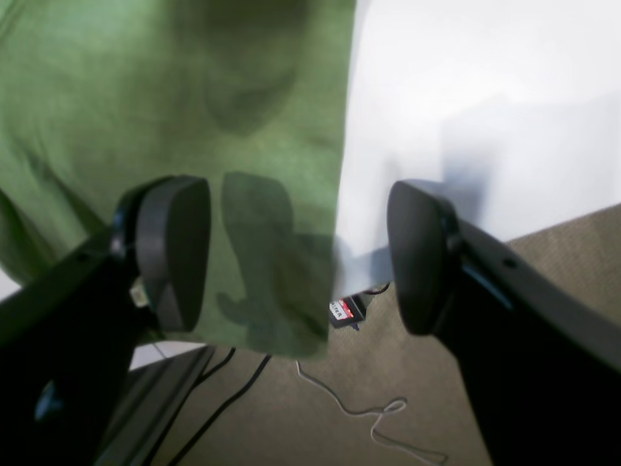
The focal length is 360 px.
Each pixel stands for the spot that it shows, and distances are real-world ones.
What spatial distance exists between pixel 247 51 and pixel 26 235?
133 millimetres

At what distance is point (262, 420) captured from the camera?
4.149 ft

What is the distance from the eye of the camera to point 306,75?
0.353 ft

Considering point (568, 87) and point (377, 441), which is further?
point (377, 441)

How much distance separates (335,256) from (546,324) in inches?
3.10

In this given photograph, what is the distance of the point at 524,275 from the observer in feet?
0.230

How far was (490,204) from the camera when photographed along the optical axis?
11.3cm

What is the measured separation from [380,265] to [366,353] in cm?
98.5

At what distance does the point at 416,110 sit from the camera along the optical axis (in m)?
0.105

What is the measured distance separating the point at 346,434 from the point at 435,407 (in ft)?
1.063

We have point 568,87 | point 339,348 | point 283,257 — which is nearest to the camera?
point 568,87

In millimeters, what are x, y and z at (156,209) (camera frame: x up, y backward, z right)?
(5, -74, -33)

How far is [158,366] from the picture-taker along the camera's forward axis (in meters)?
0.405

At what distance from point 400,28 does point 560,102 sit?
47 mm

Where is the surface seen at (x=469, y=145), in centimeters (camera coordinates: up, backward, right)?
(2.6, -10.6, 4.7)

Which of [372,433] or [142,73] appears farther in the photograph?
[372,433]

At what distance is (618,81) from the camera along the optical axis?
9.3 centimetres

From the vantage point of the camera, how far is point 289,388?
1165mm

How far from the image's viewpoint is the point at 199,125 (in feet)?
0.396

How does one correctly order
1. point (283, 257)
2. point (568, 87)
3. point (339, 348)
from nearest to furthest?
point (568, 87), point (283, 257), point (339, 348)

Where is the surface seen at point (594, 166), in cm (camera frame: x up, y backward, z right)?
(1.9, -10.2, 8.0)

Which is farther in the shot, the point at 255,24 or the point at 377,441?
the point at 377,441
